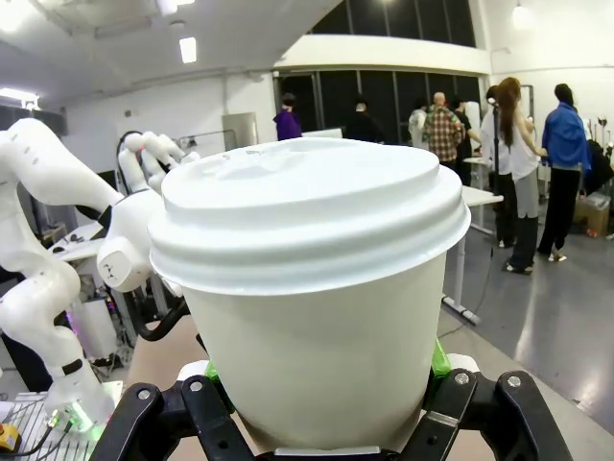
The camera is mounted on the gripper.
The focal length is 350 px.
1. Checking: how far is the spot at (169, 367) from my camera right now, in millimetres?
The camera is 710 millimetres from the spot at (169, 367).
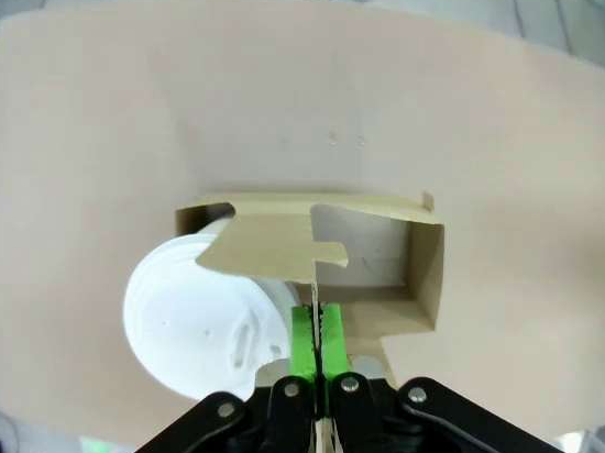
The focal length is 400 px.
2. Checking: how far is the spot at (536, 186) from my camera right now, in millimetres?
The camera is 415 millimetres from the spot at (536, 186).
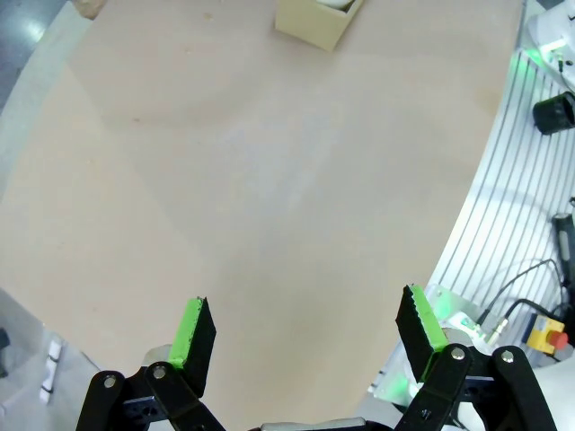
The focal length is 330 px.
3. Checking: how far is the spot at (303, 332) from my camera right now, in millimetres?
The camera is 403 millimetres from the spot at (303, 332).
